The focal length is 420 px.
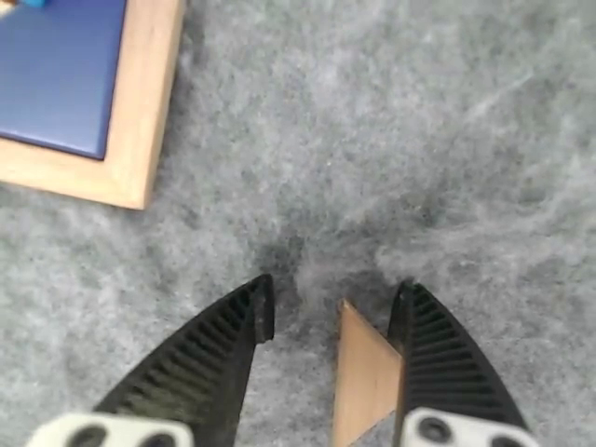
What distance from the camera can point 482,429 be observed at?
0.074m

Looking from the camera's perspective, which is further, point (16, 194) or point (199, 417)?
point (16, 194)

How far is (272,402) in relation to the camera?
0.433 ft

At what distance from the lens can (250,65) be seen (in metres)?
0.107

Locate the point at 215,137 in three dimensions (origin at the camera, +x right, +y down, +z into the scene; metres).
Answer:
(-0.020, -0.022, 0.111)

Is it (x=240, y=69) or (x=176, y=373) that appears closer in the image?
(x=176, y=373)

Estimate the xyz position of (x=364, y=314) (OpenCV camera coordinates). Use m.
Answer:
(0.021, 0.028, 0.127)

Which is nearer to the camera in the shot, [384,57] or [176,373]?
[176,373]

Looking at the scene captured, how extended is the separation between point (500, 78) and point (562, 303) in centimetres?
7.1

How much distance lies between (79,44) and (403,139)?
0.268 feet

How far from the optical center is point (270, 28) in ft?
0.345

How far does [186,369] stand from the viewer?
0.086 m

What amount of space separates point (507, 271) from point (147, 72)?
0.113 m

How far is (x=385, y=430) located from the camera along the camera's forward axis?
0.139 m

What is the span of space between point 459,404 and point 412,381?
10 mm

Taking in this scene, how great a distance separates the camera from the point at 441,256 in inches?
4.88

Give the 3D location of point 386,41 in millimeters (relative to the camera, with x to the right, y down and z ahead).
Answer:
(24, -45, 108)

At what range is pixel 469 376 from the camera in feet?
0.292

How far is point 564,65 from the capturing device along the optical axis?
0.372 ft

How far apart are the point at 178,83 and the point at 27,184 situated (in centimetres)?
4.3

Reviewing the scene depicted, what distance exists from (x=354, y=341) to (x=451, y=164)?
0.187ft
